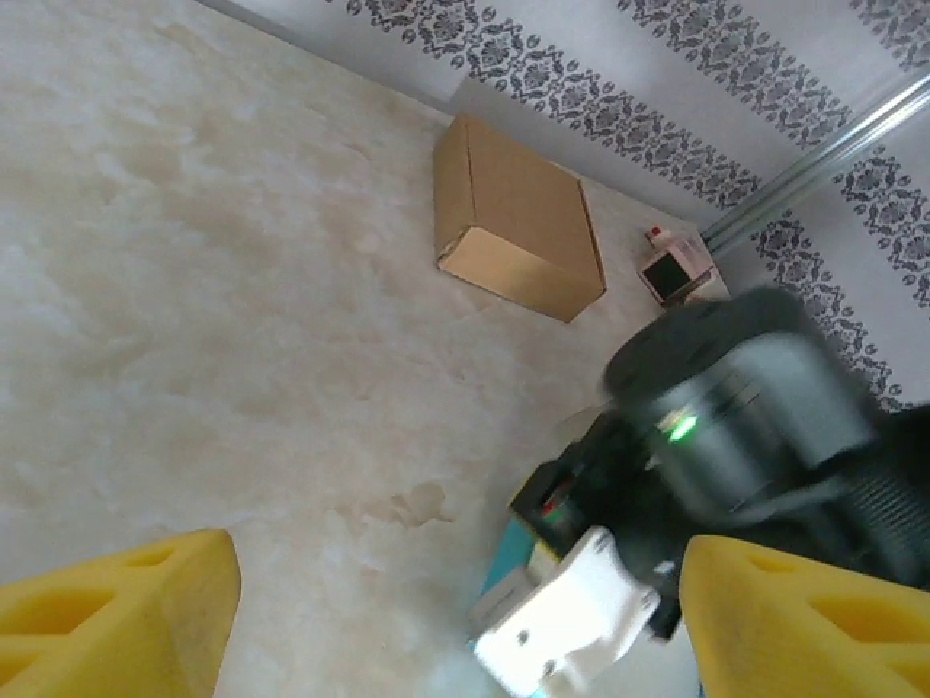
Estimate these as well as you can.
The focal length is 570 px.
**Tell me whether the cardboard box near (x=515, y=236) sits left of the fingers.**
No.

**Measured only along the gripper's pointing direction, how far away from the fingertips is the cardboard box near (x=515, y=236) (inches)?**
Roughly 15.5 inches.

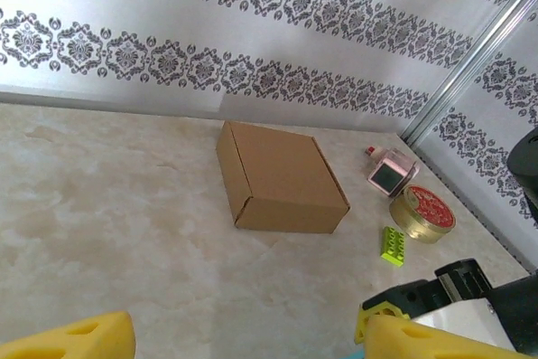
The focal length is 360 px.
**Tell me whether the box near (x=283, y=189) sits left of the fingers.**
No.

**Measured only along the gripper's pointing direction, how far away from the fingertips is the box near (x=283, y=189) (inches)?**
Roughly 13.4 inches.

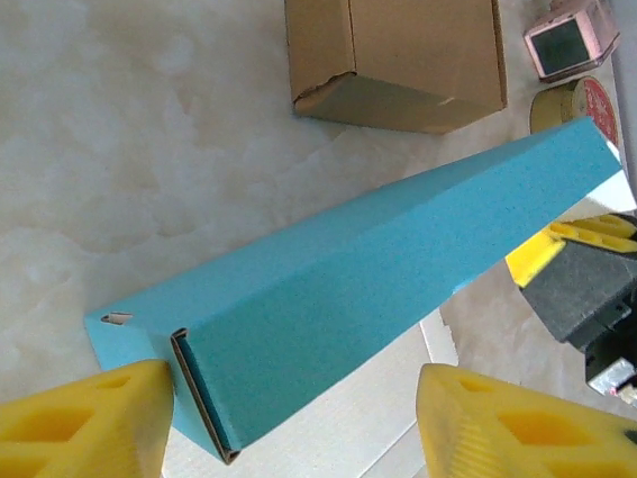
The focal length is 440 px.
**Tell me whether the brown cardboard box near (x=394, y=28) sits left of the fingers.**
No.

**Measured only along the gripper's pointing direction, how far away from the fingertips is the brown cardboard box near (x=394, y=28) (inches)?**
Roughly 7.8 inches.

